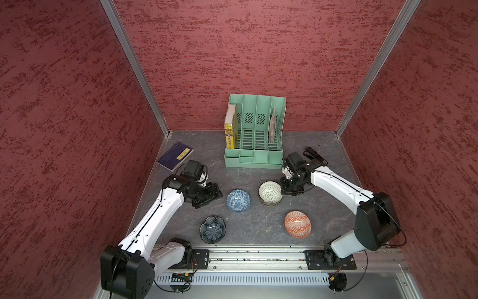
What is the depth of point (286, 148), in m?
1.137
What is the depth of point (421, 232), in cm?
69.0
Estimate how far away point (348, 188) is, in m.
0.509
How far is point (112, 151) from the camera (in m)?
0.764
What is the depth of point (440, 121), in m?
0.621
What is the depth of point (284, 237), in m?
0.815
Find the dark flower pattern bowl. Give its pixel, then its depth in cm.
(212, 229), 82.3 cm
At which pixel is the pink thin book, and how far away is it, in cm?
(272, 120), 103.0 cm
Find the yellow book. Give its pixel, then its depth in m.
(230, 121), 0.902 m
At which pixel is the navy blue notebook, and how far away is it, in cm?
(173, 156), 109.2 cm
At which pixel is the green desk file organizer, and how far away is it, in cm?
(260, 118), 118.2 cm
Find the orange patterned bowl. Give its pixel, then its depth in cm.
(298, 224), 84.0 cm
